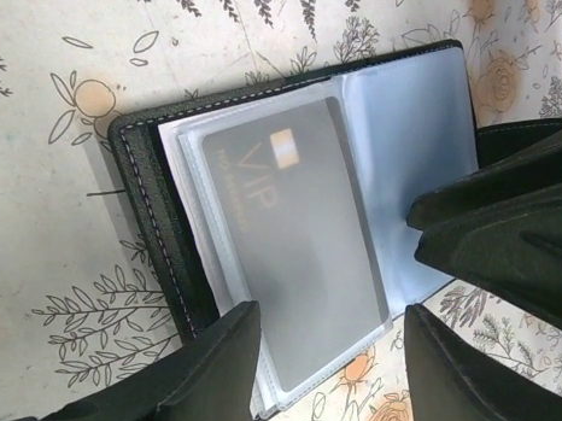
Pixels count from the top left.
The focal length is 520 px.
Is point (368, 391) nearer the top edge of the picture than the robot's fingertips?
No
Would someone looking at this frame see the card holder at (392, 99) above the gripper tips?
Yes
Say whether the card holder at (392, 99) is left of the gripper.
No
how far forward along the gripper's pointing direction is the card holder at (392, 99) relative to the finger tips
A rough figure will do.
3 inches
